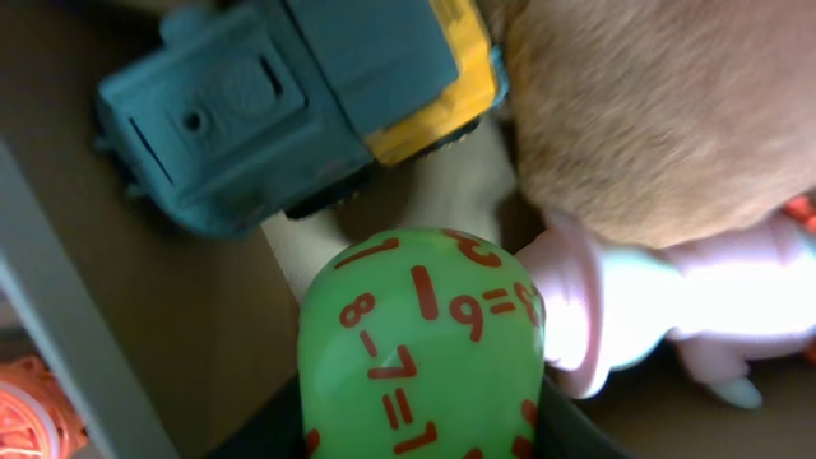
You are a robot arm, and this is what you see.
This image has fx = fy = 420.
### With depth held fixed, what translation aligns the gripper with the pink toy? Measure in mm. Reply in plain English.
Needs 93mm to the right and 0mm up to point at the pink toy.

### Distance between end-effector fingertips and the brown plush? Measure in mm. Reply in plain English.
Close to 81mm.

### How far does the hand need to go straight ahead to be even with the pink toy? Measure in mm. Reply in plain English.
About 32mm, forward only.

